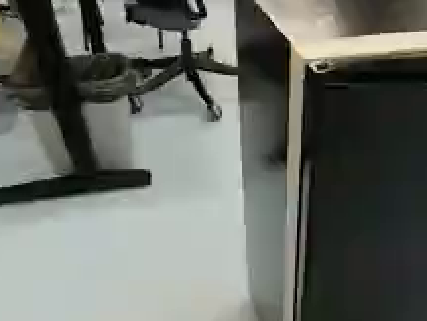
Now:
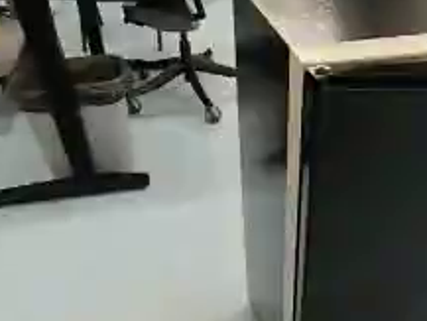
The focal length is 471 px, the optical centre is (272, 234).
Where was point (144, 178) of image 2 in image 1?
[145, 175]
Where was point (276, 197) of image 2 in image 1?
[277, 195]
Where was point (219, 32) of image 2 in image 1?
[220, 30]
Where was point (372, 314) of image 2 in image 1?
[372, 308]
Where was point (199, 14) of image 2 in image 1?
[200, 13]
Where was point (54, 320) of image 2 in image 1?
[56, 316]
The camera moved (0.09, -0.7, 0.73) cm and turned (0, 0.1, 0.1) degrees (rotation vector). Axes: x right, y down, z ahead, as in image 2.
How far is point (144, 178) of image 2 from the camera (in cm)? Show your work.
Same point in image 1: (145, 175)
Lens distortion: small
With the camera's turn undone = (145, 175) rotated by (0, -0.1, -0.1) degrees = (144, 175)
Shift in y = 175 − 178 = -3 px, too small to triangulate
Depth by eye ≈ 166.3 cm
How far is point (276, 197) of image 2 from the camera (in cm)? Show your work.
Same point in image 1: (277, 195)
Lens distortion: small
With the camera's turn undone = (277, 195) rotated by (0, -0.1, -0.1) degrees = (276, 195)
Shift in y = 195 − 197 = -2 px, too small to triangulate
Depth by eye ≈ 71.7 cm
